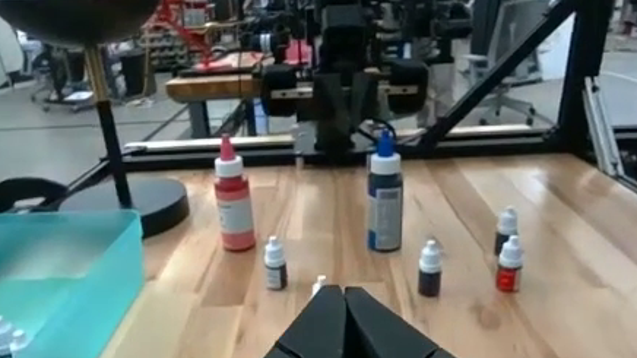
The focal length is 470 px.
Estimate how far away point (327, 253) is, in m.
0.48
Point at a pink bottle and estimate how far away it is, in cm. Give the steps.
Pixel: (233, 187)
Edge pixels: (224, 136), (240, 250)
Size in pixels = sqrt((240 - 224)**2 + (250 - 136)**2) = 115 px
Physical size ~ 11.8 cm
Distance = focal length * physical size / size in pixels = 470 * 11.8 / 115 = 48.2 cm
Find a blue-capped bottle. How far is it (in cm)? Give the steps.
Pixel: (384, 179)
Edge pixels: (385, 130), (385, 250)
Size in pixels = 250 - 130 = 120 px
Physical size ~ 11.8 cm
Distance = focal length * physical size / size in pixels = 470 * 11.8 / 120 = 46.2 cm
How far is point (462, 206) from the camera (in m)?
0.57
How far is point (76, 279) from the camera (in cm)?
46.6
